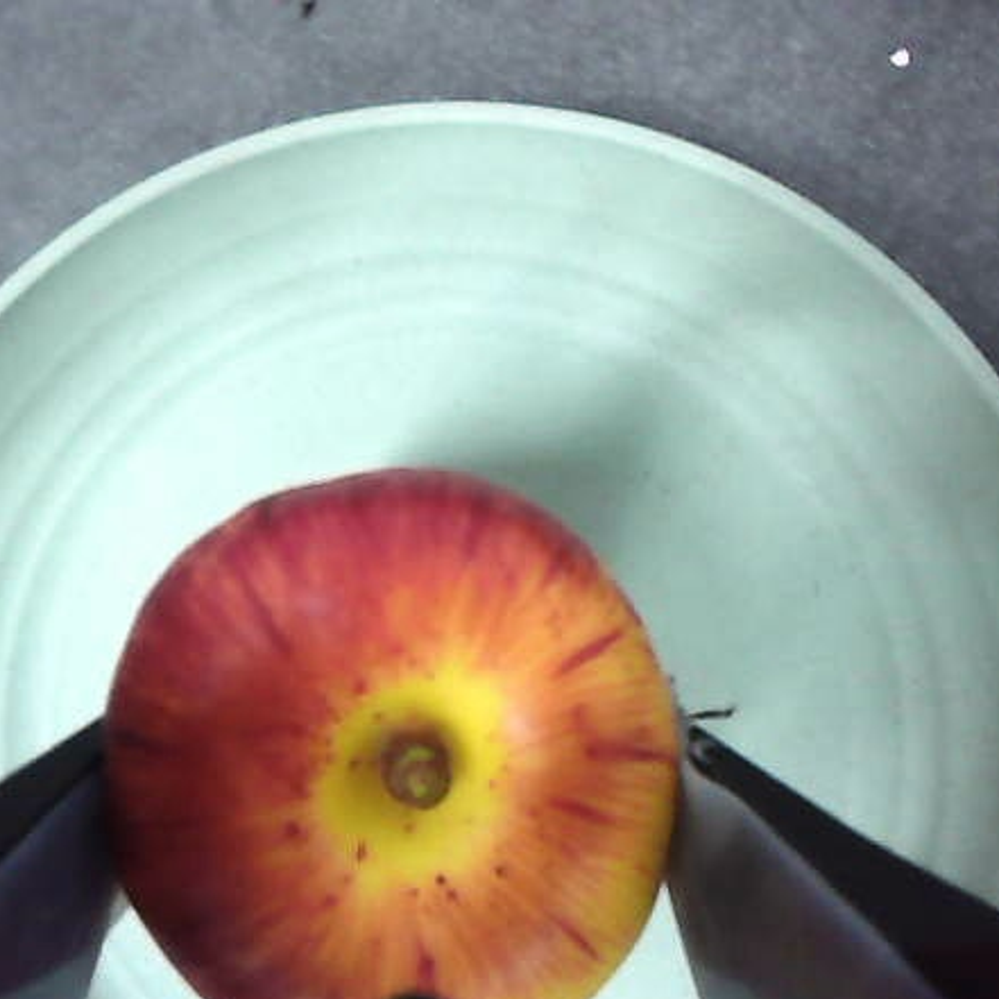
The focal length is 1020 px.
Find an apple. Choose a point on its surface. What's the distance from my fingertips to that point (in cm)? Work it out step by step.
Where the fingertips would meet: pixel (397, 737), depth ≈ 13.4 cm
Apple: pixel (393, 726), depth ≈ 10.4 cm
Ahead = object depth − fingertip depth = 10.4 − 13.4 = -3.0 cm
Right of the fingertips ≈ 0.0 cm
Down from the fingertips ≈ -0.7 cm
Total distance = √(ahead² + right² + down²) = √((-3.0)² + 0.0² + (-0.7)²) = 3.1 cm
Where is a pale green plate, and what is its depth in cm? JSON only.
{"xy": [569, 306], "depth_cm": 17.6}
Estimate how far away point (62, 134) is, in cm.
19.6
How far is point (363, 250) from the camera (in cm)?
17.7
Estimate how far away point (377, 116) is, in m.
0.166
